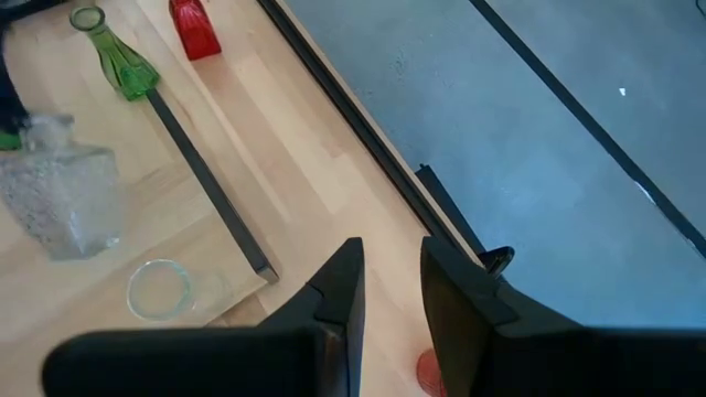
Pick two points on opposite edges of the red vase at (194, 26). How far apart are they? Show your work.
Actual size ≈ 4.5 cm
Opposite edges: (179, 33), (208, 21)
Apparent size = sqrt((208 - 179)^2 + (33 - 21)^2) = 31 px
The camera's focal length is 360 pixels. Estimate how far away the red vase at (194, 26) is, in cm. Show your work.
Distance from the camera = focal length * actual size / apparent size = 360 * 4.5 / 31 = 52.3 cm
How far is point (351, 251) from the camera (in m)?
0.095
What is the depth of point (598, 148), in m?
1.609
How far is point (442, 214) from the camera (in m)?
0.510
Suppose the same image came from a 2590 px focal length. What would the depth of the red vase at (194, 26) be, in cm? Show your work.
Distance from the camera = focal length * actual size / apparent size = 2590 * 4.5 / 31 = 376.0 cm
